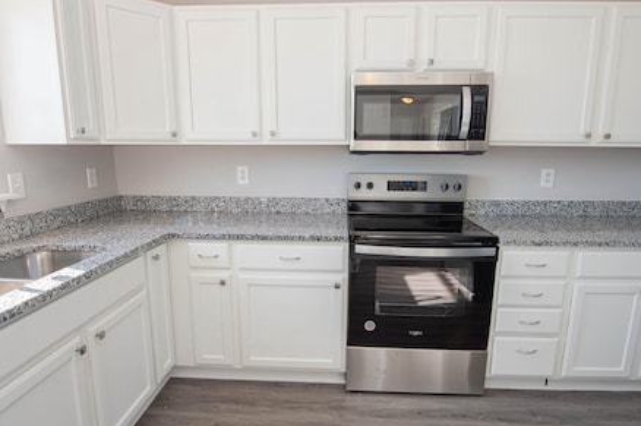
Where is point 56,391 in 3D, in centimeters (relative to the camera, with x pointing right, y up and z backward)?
(-93, -63, -131)

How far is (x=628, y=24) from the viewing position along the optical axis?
2008mm

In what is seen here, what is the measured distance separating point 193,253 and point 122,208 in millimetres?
966

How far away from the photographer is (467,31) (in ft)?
6.76

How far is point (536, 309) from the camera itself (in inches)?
79.0

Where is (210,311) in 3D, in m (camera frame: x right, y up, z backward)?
(-0.64, -0.57, -2.14)

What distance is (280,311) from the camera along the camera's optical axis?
210 centimetres

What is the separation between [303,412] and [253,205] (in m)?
1.34

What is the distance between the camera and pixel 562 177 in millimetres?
2460

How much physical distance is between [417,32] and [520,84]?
66 cm

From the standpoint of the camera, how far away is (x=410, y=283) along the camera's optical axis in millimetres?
1984

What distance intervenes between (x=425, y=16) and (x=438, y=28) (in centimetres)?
10

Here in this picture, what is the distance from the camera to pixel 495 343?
2.04 meters

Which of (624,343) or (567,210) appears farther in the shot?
(567,210)

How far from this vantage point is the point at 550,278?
197 cm

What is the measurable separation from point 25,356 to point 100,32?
65.8 inches

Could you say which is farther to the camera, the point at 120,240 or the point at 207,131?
the point at 207,131

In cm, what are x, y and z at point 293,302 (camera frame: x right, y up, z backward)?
(-15, -51, -209)

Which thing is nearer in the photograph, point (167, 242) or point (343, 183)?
point (167, 242)

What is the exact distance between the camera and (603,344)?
202 cm

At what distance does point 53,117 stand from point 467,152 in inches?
87.7
